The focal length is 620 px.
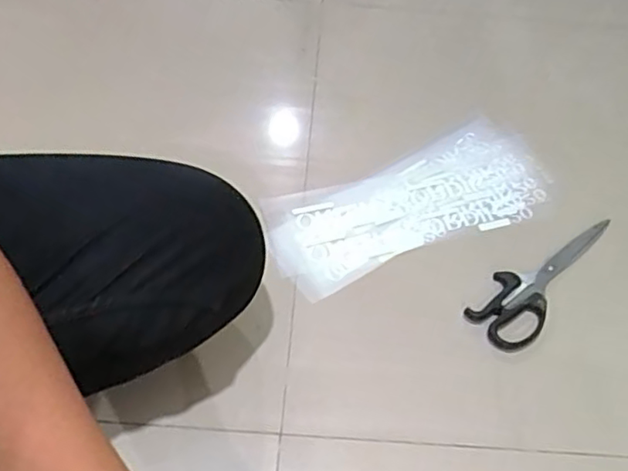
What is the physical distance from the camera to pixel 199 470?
1.650ft

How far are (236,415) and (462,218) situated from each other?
0.301 m

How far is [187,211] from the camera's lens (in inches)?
18.02

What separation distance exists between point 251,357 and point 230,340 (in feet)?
0.077

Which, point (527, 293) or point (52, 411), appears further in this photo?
point (527, 293)

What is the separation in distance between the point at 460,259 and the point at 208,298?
0.910ft

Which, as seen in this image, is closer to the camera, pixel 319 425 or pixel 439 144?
pixel 319 425

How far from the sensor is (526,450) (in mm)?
505

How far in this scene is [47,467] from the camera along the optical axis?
12.61 inches

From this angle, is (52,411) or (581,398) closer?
(52,411)

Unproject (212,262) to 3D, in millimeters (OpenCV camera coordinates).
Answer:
(-69, 18, 429)

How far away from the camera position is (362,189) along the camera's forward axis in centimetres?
65.9

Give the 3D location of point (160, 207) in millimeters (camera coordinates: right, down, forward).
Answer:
(-111, -20, 451)

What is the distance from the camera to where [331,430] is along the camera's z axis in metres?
0.508

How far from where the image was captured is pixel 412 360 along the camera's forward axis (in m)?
0.546

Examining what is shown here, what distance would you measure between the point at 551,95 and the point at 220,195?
779mm

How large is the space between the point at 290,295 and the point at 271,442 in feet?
0.451

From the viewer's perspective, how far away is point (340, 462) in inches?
19.87

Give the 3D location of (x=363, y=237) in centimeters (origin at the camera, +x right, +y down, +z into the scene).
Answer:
(5.0, 0.2, 62.4)

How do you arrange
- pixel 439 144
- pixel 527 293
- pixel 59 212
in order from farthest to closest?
pixel 439 144 > pixel 527 293 > pixel 59 212

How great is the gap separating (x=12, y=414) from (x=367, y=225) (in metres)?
0.390

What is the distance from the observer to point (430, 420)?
0.515 m

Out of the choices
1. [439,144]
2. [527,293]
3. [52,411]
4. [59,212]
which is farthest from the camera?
[439,144]
